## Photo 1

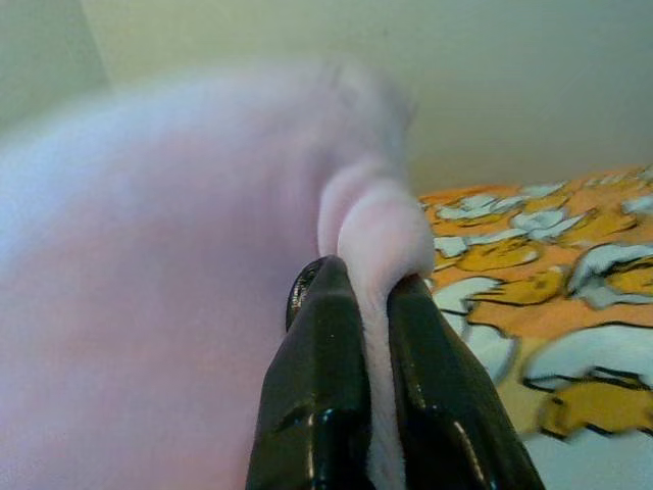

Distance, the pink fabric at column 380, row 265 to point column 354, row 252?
~0.8 cm.

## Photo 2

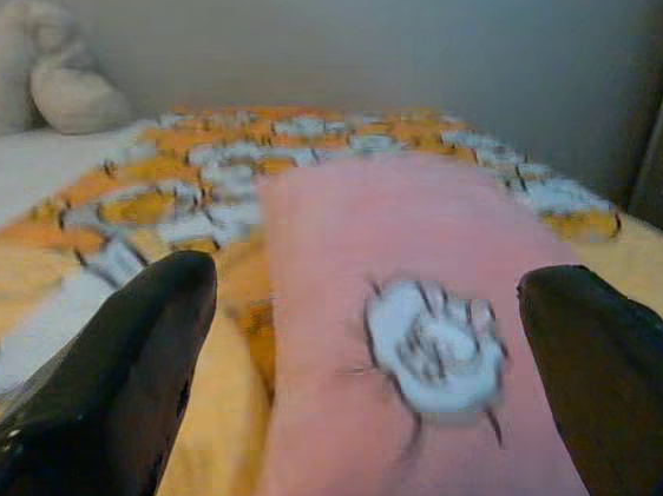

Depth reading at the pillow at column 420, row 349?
~23.8 cm.

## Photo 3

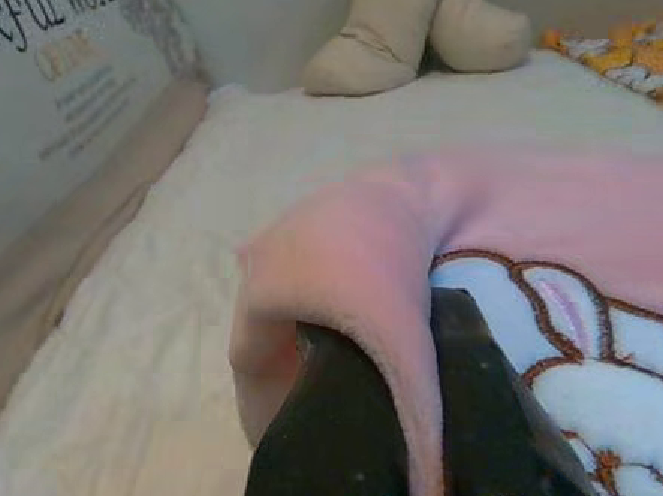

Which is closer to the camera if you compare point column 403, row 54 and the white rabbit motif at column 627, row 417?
The white rabbit motif at column 627, row 417.

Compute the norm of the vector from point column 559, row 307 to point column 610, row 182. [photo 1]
~62.0 cm.

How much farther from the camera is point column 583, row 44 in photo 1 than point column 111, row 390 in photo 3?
41.5 cm.

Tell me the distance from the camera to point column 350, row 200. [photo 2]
~36.4 cm.

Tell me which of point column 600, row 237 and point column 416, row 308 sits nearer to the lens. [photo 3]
Point column 416, row 308.

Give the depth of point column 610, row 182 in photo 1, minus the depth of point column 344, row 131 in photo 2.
-18.3 cm.

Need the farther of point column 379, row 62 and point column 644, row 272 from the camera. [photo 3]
Point column 379, row 62.

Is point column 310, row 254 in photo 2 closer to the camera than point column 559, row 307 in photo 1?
Yes.

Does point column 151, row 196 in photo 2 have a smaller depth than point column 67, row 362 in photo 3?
No.

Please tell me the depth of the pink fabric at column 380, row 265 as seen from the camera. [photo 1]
~7.8 cm.

